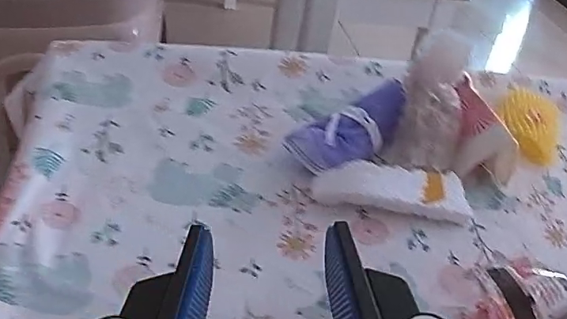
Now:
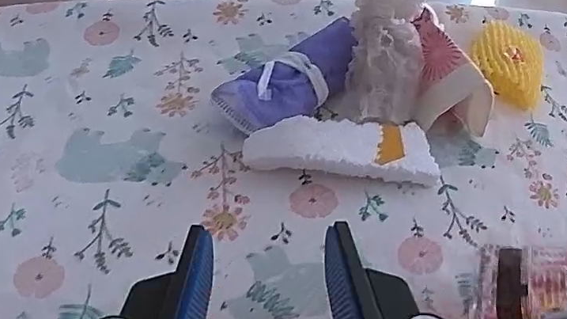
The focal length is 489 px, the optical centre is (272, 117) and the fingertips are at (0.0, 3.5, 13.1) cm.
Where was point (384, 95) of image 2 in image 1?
[429, 147]
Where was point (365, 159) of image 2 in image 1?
[413, 199]
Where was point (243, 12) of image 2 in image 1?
[304, 68]
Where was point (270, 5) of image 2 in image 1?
[328, 63]
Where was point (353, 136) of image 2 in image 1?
[403, 180]
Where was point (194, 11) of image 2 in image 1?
[262, 63]
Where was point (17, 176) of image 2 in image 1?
[109, 194]
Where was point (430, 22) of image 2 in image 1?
[468, 87]
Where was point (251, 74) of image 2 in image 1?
[318, 123]
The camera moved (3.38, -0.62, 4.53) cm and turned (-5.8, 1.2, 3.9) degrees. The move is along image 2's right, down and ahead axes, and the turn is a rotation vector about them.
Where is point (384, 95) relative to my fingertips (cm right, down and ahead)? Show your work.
Match in image 1: (429, 147)
Lens distortion: too large to triangulate
Depth by eye ≈ 25.7 cm
Right of the camera = (x - centre x) · depth / focal length = (384 - 272) · 25.7 / 489 = 5.9 cm
Down from the camera = (y - centre y) · depth / focal length = (95 - 117) · 25.7 / 489 = -1.2 cm
Offset = (right, down, depth) - fingertips = (5.9, -1.2, 25.7) - (0.0, 3.5, 13.1) = (5.9, -4.7, 12.6) cm
Between the fingers? no
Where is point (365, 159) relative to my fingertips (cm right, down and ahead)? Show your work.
Match in image 1: (413, 199)
Lens distortion: too large to triangulate
Depth by eye ≈ 23.6 cm
Right of the camera = (x - centre x) · depth / focal length = (365 - 272) · 23.6 / 489 = 4.5 cm
Down from the camera = (y - centre y) · depth / focal length = (159 - 117) · 23.6 / 489 = 2.0 cm
Offset = (right, down, depth) - fingertips = (4.5, 2.0, 23.6) - (0.0, 3.5, 13.1) = (4.5, -1.5, 10.5) cm
Between the fingers? no
